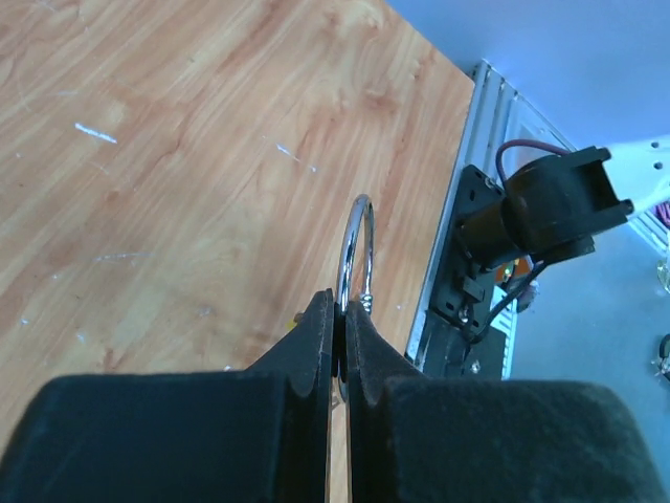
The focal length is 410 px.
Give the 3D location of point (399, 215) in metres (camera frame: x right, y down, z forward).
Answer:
(0.058, -0.040, 0.410)

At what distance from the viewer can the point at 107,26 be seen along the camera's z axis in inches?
12.19

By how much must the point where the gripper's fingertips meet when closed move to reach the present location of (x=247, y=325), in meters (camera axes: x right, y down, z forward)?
(-0.067, 0.032, 0.147)

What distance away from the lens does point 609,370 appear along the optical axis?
1.708ft

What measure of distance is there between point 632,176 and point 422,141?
8.36 inches

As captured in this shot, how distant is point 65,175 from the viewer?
0.866ft

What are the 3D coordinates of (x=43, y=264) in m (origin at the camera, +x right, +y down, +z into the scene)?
(-0.179, 0.006, 0.243)

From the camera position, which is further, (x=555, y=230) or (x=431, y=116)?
(x=431, y=116)

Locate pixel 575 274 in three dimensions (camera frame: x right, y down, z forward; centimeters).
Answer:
(31.6, 2.5, 54.8)

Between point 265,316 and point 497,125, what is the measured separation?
43.8cm

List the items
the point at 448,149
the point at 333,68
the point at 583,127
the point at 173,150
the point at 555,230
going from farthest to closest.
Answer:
1. the point at 583,127
2. the point at 448,149
3. the point at 333,68
4. the point at 555,230
5. the point at 173,150

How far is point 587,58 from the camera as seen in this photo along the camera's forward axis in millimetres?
555

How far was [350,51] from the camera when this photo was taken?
1.473 ft

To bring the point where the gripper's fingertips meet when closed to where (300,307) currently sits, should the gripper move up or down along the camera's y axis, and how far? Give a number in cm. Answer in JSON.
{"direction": "down", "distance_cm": 2.3}

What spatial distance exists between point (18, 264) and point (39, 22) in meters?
0.177

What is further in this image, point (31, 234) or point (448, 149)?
point (448, 149)

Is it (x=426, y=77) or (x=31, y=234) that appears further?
(x=426, y=77)

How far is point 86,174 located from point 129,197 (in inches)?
1.17

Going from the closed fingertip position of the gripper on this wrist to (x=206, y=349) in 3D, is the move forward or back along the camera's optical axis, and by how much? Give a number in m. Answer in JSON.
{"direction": "forward", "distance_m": 0.128}

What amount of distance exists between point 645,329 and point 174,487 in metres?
0.745

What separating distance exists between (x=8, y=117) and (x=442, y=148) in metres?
0.401

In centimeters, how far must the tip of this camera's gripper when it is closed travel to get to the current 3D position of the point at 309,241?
20.1

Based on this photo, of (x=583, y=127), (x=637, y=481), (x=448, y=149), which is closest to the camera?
(x=637, y=481)

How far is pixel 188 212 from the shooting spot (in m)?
0.300

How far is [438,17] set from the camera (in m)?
0.564

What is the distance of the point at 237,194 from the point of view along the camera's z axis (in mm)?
324

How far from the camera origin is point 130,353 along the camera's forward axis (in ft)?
0.829
